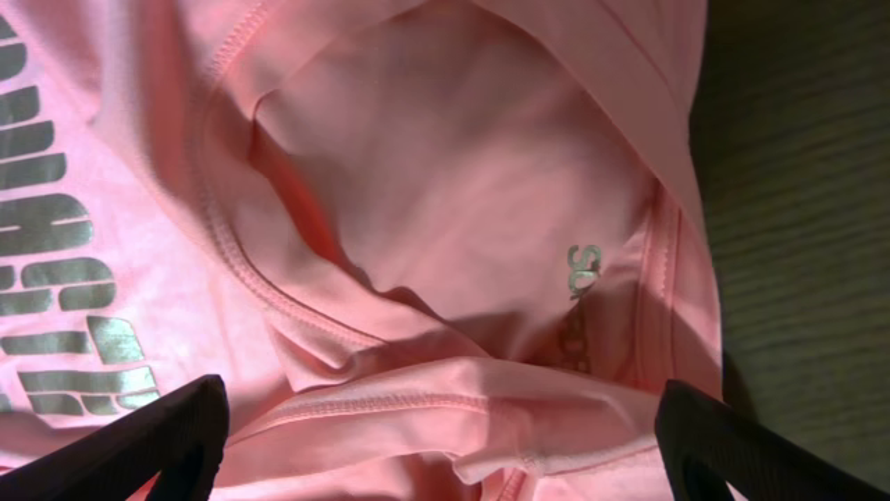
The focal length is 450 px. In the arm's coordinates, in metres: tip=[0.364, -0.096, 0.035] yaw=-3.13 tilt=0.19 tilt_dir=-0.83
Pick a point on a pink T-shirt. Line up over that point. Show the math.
Pink T-shirt: at (351, 208)
Where the gripper would land: (459, 329)
Error right in the image: about -0.032 m
Error up in the image: about 0.035 m
Image right, in the arm's axes = (cos(yaw), sin(yaw)) = (cos(-3.13), sin(-3.13)) = (-1.000, -0.012)
Image up, in the arm's axes = (-sin(yaw), cos(yaw)) = (0.012, -1.000)
Move = error right * image right + error up * image up = -0.032 * (-1.000, -0.012) + 0.035 * (0.012, -1.000) = (0.032, -0.035) m
Target = tip + move = (0.364, -0.096) + (0.032, -0.035) = (0.396, -0.131) m
Length of the move = sqrt(0.032^2 + (-0.035)^2) = 0.047 m
Lined up before the move (within 0.02 m)? 0.047 >= 0.02, so no
